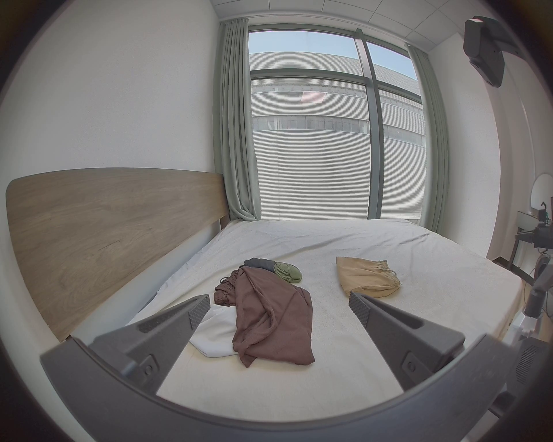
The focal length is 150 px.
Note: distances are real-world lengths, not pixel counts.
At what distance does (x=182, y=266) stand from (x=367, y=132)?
2.072m

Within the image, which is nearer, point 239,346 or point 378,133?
point 239,346

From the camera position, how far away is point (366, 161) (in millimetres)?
1459

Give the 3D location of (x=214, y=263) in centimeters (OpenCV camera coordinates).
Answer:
(-31.0, 20.9, 69.3)

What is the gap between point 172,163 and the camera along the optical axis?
695mm

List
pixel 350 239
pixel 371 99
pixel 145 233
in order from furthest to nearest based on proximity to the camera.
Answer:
1. pixel 371 99
2. pixel 350 239
3. pixel 145 233

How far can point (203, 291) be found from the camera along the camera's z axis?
19.35 inches

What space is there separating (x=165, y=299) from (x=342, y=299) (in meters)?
0.634

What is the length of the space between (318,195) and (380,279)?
1.189 metres

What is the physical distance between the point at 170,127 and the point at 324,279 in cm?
110.7

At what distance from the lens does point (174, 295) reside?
445 mm

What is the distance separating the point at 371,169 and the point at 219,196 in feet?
5.367

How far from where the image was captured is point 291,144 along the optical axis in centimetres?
141.8

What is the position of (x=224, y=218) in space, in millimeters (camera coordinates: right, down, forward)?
(-513, -31, 1415)

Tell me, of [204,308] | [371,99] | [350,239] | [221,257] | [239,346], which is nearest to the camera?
[204,308]

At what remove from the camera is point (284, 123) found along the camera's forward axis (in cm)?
136.2

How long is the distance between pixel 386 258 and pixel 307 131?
1.366m

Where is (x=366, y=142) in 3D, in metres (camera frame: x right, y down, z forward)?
(1.006, -0.890, 1.404)

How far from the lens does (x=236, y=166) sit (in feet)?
4.249

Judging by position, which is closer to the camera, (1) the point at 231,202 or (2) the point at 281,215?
(1) the point at 231,202

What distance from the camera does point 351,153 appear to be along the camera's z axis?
4.732ft

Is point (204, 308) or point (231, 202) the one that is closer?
point (204, 308)

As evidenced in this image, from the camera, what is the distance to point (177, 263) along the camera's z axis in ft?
2.274
